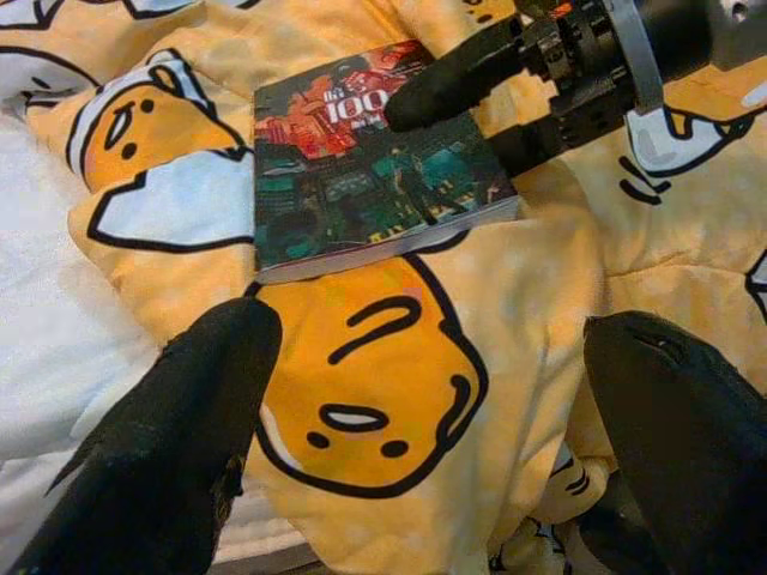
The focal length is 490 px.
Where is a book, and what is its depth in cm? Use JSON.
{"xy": [352, 194], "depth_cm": 28.1}
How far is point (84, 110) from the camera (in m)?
0.341
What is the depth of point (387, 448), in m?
0.233
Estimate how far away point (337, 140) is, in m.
0.312
